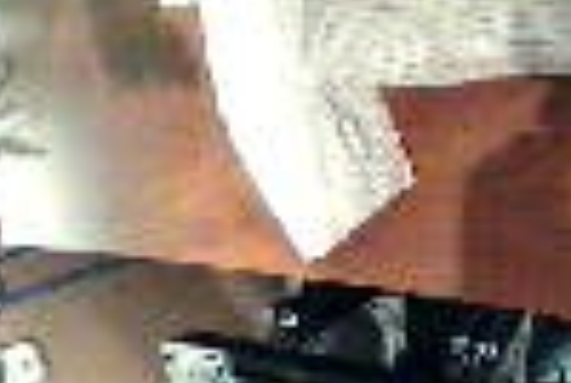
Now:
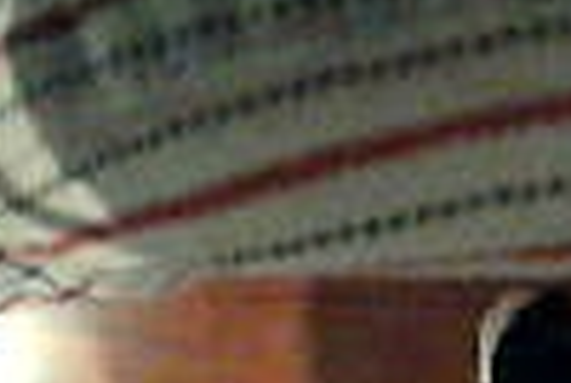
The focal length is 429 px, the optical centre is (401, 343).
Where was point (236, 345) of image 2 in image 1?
[426, 145]
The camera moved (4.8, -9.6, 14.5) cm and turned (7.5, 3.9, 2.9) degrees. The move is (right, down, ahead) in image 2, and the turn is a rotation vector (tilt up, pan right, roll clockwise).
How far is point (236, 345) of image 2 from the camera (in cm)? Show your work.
Match in image 1: (426, 145)
Lens distortion: too large to triangulate
Depth ≈ 14.2 cm
